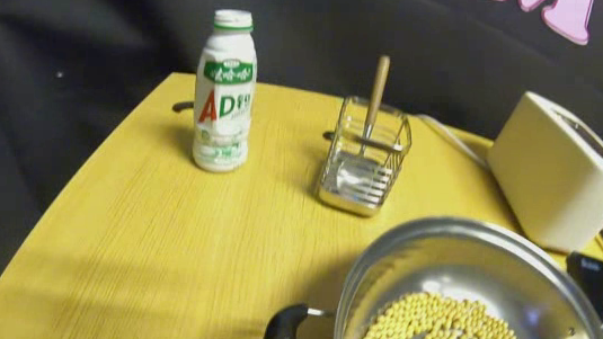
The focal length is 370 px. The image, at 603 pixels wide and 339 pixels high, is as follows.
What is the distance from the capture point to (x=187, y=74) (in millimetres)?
648

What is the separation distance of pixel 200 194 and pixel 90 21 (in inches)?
19.24

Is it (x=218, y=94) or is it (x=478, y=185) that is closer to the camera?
(x=218, y=94)

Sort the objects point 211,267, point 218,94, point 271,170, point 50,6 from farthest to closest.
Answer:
point 50,6 → point 271,170 → point 218,94 → point 211,267

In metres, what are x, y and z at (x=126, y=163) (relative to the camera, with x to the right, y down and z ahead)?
(-0.204, -0.015, 0.393)

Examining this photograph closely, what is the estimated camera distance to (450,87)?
68.2 cm

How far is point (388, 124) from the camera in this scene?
42.9 cm

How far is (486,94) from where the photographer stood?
68.4 centimetres

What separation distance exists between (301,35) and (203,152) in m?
0.372

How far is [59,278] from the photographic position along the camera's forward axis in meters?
0.243

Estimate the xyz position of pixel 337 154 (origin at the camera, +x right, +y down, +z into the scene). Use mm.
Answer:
(37, -18, 368)

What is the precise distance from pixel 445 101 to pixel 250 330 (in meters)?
0.645

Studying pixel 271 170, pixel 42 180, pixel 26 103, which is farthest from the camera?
pixel 42 180

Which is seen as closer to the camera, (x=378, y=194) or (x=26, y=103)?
(x=378, y=194)

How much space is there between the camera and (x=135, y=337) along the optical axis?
0.720 feet

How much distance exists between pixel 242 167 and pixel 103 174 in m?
0.166

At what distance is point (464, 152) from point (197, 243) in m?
0.491

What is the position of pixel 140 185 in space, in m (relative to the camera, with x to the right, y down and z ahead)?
(-0.174, 0.014, 0.365)

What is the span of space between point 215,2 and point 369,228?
1.642 feet

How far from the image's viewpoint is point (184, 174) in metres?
0.395

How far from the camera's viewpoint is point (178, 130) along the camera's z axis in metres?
0.474

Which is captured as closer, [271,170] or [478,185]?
[271,170]

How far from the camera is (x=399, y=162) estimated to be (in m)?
0.355
